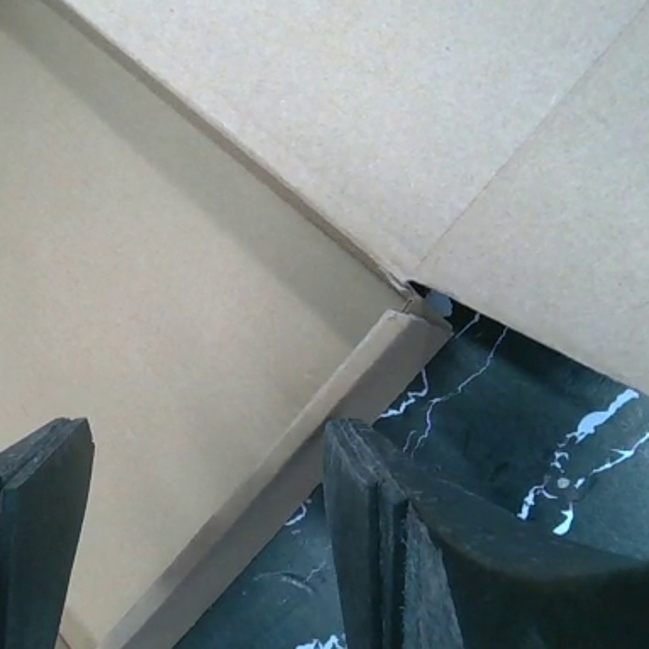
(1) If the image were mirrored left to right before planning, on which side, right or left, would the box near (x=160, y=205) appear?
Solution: Right
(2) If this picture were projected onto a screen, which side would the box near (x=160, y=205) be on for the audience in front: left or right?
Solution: Left
